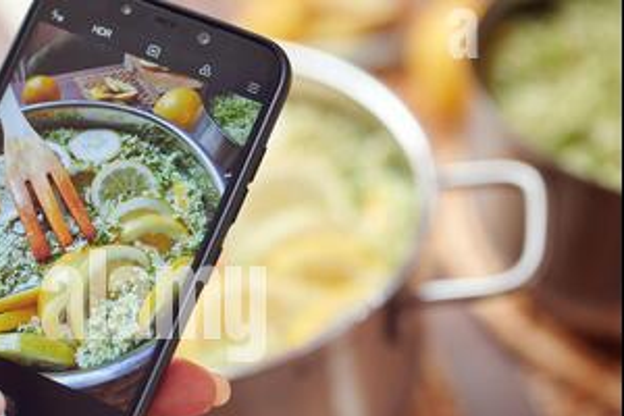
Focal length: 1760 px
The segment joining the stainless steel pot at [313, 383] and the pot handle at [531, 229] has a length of 14.6 cm.
